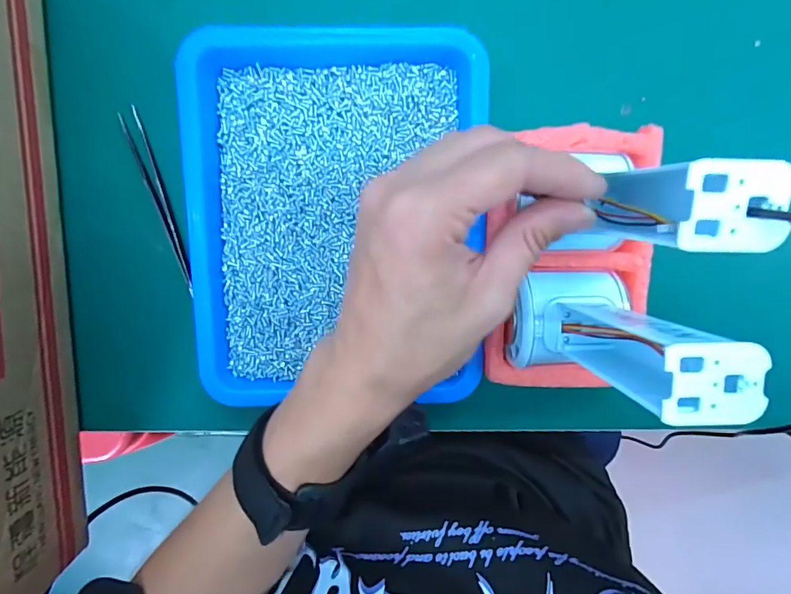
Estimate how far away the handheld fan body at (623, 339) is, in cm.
19.4
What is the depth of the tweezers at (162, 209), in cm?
27.8
